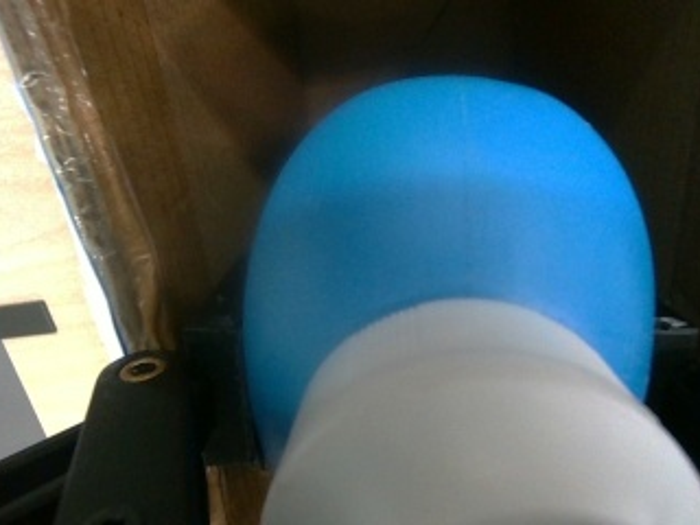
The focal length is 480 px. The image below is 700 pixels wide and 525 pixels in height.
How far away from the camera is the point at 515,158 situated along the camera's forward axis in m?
0.06

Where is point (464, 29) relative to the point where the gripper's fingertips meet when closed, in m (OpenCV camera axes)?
(0.034, -0.105, 0.084)

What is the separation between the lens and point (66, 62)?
60 mm

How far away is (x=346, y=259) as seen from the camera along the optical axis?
6.3cm

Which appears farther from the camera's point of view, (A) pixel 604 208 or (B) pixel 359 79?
(B) pixel 359 79

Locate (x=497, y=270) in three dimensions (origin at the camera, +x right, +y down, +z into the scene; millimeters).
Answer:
(19, 1, 61)

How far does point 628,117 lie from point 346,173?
65mm

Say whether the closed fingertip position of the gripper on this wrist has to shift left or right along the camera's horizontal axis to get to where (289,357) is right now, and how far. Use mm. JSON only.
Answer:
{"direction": "left", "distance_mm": 23}

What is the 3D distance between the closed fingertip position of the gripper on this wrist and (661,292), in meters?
0.05

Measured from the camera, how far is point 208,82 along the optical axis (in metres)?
0.09

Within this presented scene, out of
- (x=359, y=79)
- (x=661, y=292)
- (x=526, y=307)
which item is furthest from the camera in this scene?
(x=359, y=79)

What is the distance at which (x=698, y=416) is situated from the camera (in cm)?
6.2

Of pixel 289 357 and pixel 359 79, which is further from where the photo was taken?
pixel 359 79

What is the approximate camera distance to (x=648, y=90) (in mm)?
83

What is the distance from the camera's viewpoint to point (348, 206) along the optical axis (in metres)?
0.06

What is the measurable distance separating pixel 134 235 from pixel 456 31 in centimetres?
17.5

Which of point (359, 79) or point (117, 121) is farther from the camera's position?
point (359, 79)

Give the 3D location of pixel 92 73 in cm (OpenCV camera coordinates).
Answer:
(-3.4, -2.5, 6.4)

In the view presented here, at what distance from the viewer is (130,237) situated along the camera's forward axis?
2.71 inches

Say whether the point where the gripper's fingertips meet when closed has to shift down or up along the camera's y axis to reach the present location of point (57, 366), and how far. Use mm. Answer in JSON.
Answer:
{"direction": "down", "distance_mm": 58}

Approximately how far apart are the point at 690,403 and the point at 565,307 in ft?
0.08

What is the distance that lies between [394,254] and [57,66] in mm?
47

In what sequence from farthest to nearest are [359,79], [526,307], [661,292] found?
[359,79] → [661,292] → [526,307]

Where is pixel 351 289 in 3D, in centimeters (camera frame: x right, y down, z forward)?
(0.0, 0.4, 6.3)

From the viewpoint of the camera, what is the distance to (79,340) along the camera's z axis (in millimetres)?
295

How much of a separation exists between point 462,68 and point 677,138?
0.14 m

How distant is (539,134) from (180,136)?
0.201 ft
